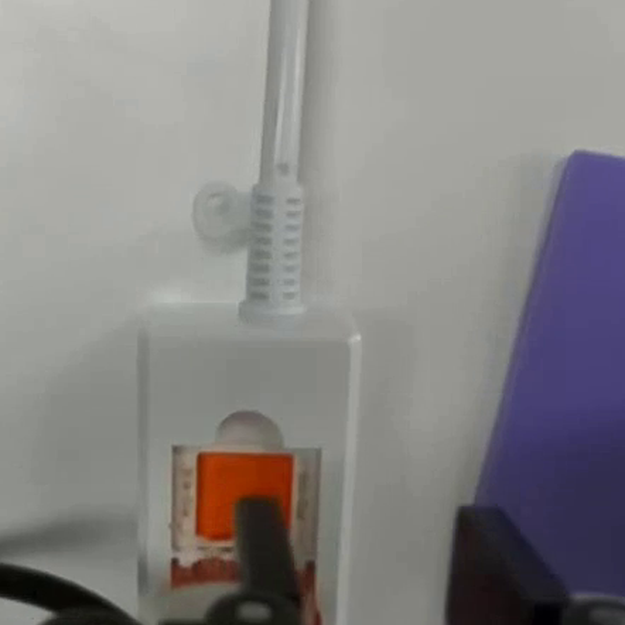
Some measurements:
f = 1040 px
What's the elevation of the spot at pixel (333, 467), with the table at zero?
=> 1.6 inches.
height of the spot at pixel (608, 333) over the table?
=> 0.0 inches.
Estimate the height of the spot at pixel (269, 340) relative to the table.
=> 1.6 inches.
